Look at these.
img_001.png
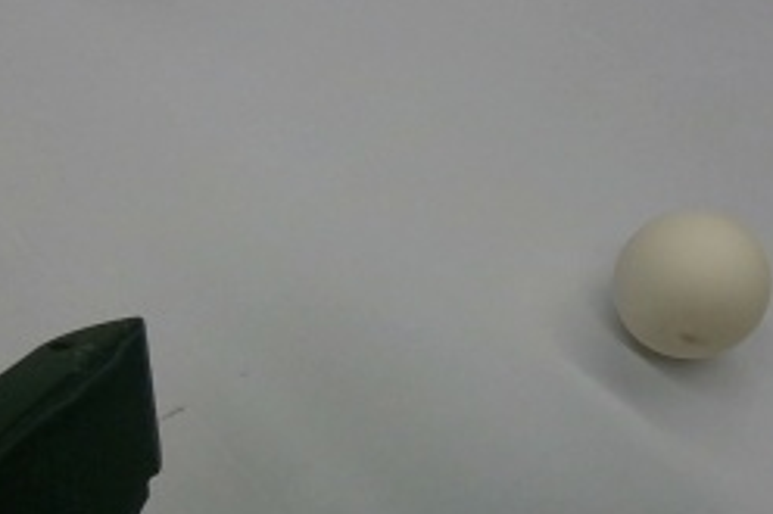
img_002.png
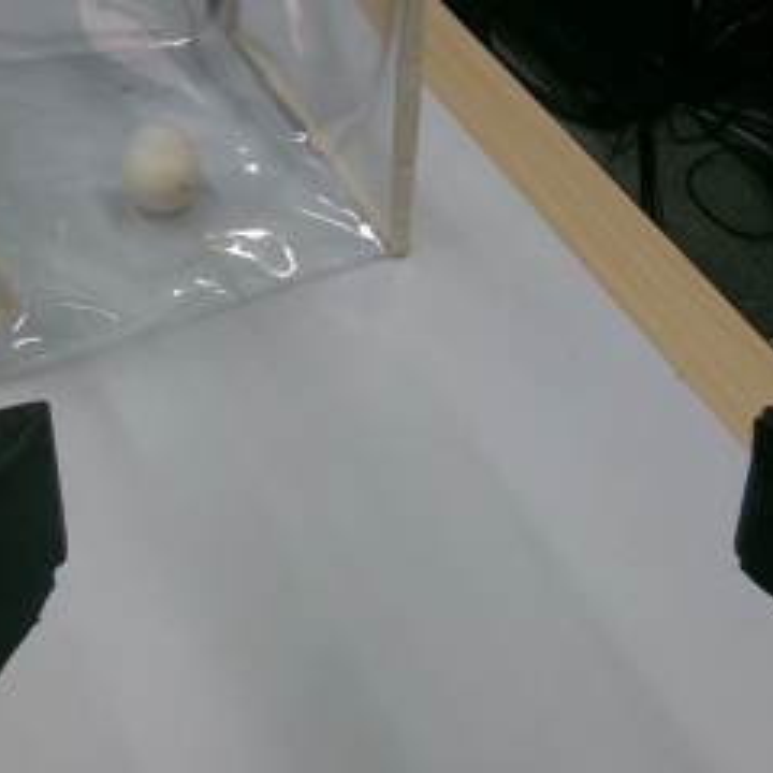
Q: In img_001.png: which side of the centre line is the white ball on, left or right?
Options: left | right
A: right
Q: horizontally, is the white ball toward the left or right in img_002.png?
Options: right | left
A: left
